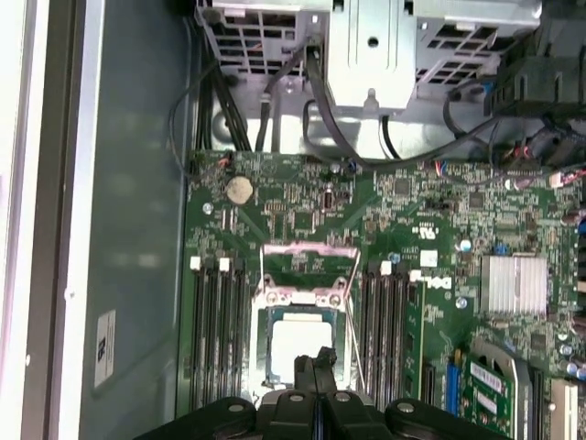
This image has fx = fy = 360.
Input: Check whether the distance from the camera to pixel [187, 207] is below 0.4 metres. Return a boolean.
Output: true
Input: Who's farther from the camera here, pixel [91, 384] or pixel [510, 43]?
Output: pixel [510, 43]
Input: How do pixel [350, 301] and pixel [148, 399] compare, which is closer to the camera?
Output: pixel [148, 399]
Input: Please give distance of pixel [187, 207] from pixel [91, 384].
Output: 0.148 metres
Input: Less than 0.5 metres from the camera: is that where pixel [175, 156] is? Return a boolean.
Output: true
